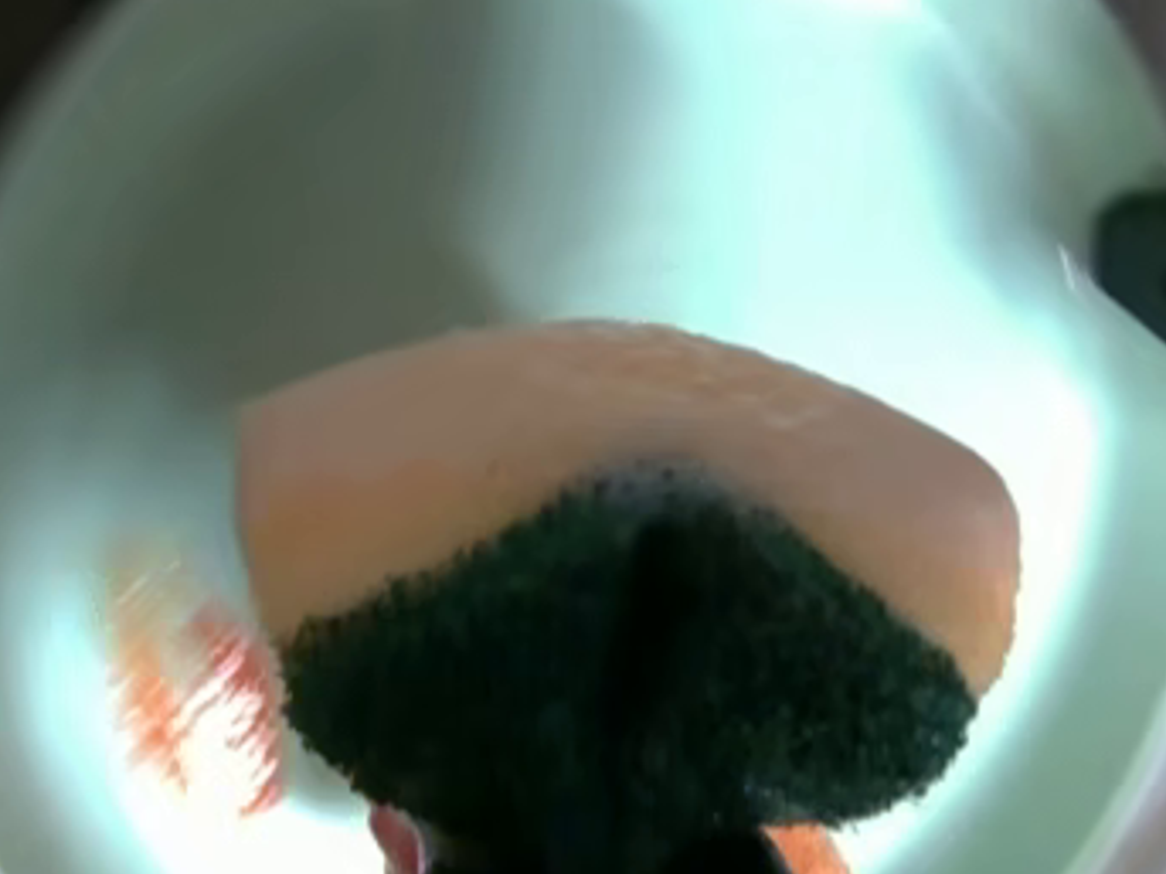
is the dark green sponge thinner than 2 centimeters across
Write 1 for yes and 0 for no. 0
